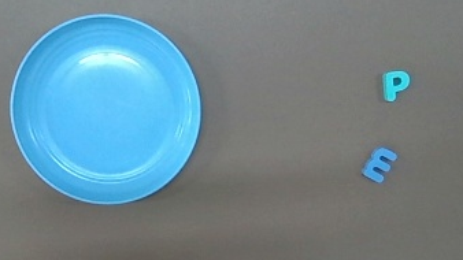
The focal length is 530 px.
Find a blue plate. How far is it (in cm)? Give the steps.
Pixel: (103, 95)
Opposite edges: (11, 109), (200, 109)
Span in pixels = 200 - 11 = 189 px
Real span: about 19.7 cm
Depth = focal length * real span / span in pixels = 530 * 19.7 / 189 = 55.2 cm
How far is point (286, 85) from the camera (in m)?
0.570
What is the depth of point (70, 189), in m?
0.571
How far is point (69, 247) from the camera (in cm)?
60.3
